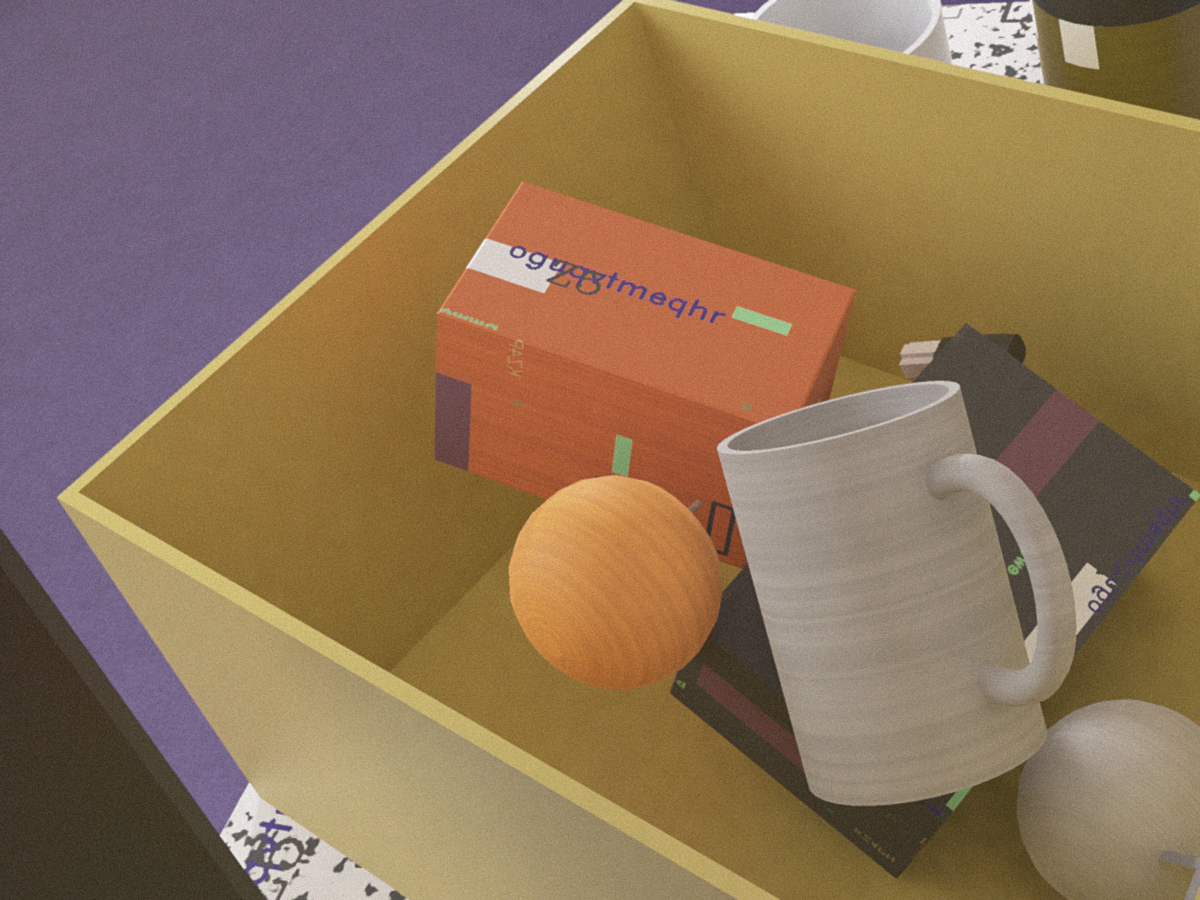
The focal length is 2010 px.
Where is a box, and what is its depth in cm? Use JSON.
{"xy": [623, 354], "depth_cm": 64.2}
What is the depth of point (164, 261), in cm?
259.1
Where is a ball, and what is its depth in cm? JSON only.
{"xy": [1113, 801], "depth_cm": 58.8}
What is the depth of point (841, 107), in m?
0.737
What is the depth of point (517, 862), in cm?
58.5
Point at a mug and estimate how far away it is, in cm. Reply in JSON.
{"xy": [898, 593], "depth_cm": 54.3}
